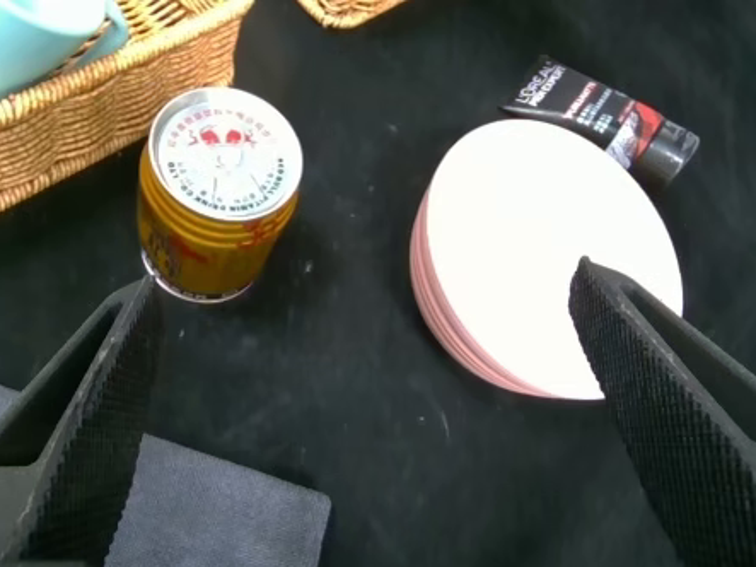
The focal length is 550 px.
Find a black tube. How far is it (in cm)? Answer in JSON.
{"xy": [562, 99], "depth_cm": 38.3}
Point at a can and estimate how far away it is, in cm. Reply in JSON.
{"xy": [220, 161], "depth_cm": 21.1}
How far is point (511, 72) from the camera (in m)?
0.399
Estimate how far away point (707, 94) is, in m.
0.467
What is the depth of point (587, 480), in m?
0.313
